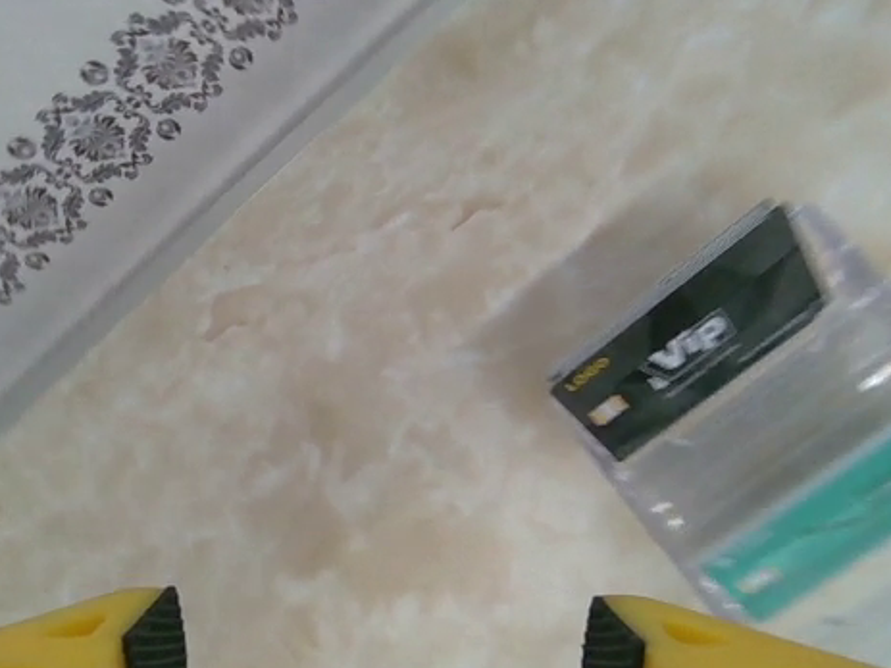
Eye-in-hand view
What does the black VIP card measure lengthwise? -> I'd guess 0.087 m.
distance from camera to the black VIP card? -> 0.242 m from the camera.
